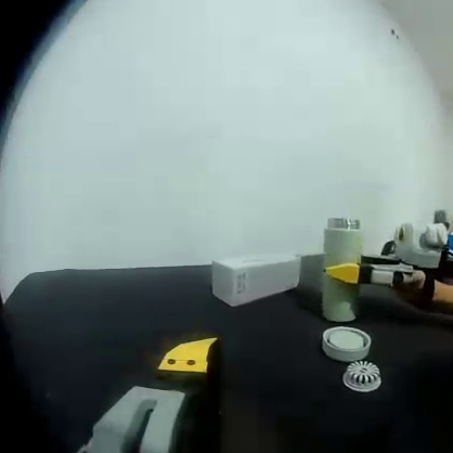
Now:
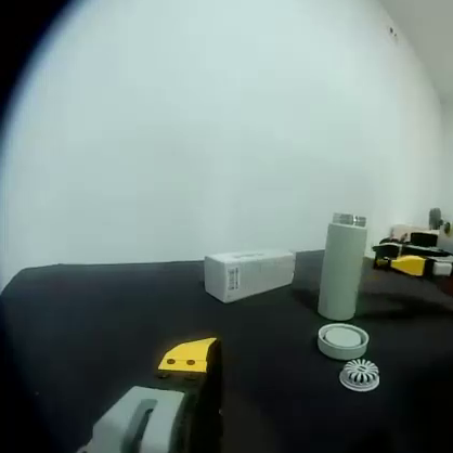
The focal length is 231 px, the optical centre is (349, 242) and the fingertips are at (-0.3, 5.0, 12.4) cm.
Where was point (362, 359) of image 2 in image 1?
[365, 361]
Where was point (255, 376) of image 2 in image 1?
[261, 377]
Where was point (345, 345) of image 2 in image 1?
[348, 347]
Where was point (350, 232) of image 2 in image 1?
[345, 236]
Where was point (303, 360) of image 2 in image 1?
[307, 362]
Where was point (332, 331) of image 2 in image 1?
[335, 333]
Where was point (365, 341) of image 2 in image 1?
[368, 344]
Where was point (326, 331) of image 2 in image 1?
[330, 333]
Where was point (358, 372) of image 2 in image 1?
[360, 373]
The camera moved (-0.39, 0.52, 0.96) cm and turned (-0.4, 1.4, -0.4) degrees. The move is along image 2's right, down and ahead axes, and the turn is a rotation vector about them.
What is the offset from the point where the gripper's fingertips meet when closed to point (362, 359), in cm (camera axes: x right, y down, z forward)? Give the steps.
In image 1: (365, 361)
Lens distortion: too large to triangulate
Depth by eye ~ 22.6 cm
Right of the camera ~ 1.5 cm
Down from the camera ~ 12.6 cm
From the fingertips = (right, down, depth) - fingertips = (1.5, 12.6, 22.6) - (-0.3, 5.0, 12.4) = (1.8, 7.6, 10.2) cm
Between the fingers? no
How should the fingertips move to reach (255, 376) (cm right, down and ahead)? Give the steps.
In image 1: (261, 377)
Lens distortion: too large to triangulate
Depth by eye ~ 18.5 cm
Right of the camera ~ -9.2 cm
Down from the camera ~ 13.1 cm
From the fingertips = (right, down, depth) - fingertips = (-9.2, 13.1, 18.5) - (-0.3, 5.0, 12.4) = (-8.9, 8.1, 6.1) cm
Between the fingers? no
